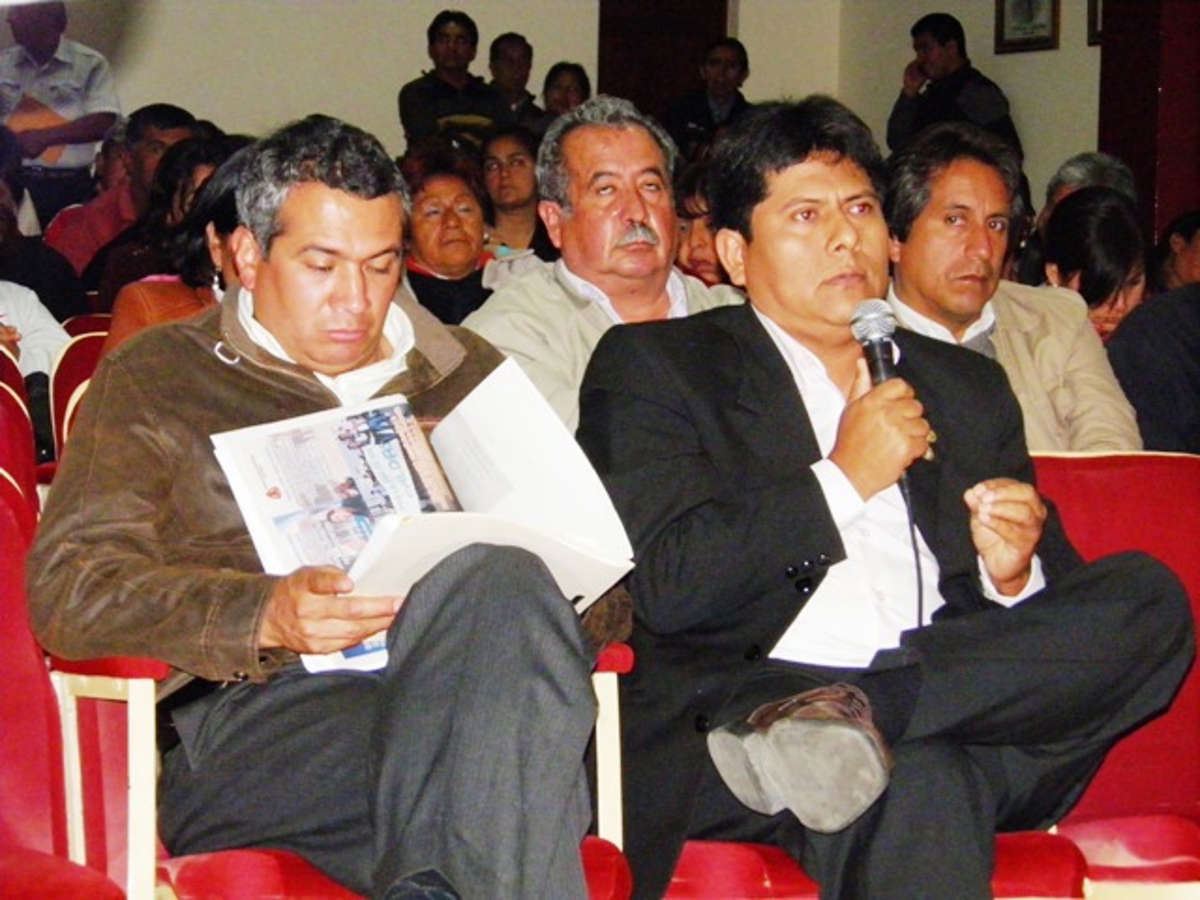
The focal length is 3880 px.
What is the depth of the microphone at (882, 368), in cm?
424.3
